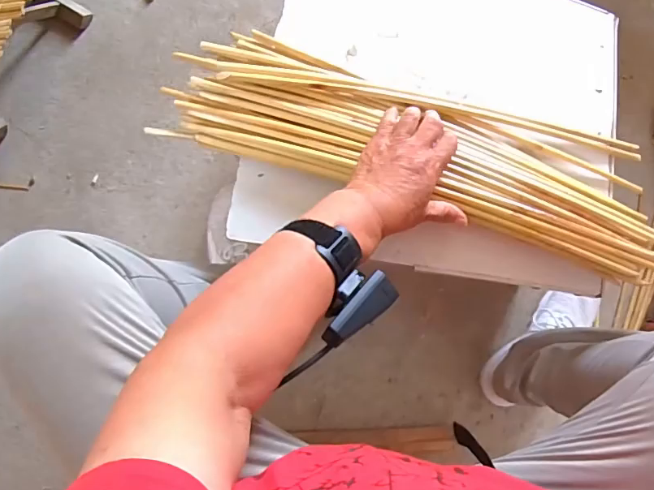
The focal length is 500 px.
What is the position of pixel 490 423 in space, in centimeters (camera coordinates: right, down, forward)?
(25.1, 27.9, 71.6)

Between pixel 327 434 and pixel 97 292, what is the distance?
0.49 m

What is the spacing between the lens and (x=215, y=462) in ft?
0.77

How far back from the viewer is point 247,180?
0.54m

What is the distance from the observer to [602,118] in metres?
0.54

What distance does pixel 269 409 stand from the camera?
0.71m

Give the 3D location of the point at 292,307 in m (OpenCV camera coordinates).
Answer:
(-0.023, 0.041, 0.333)

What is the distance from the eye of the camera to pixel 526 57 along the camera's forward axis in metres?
0.55

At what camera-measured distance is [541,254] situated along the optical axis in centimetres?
51.0

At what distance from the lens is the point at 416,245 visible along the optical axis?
52.4cm

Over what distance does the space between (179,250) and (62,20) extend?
1.802ft

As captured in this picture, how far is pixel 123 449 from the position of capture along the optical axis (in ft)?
0.69

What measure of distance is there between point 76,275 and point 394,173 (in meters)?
0.28

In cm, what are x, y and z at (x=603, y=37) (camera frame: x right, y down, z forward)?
(35.4, -29.9, 56.2)

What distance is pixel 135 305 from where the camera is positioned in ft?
1.24

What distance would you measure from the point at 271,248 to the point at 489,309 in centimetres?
48.3
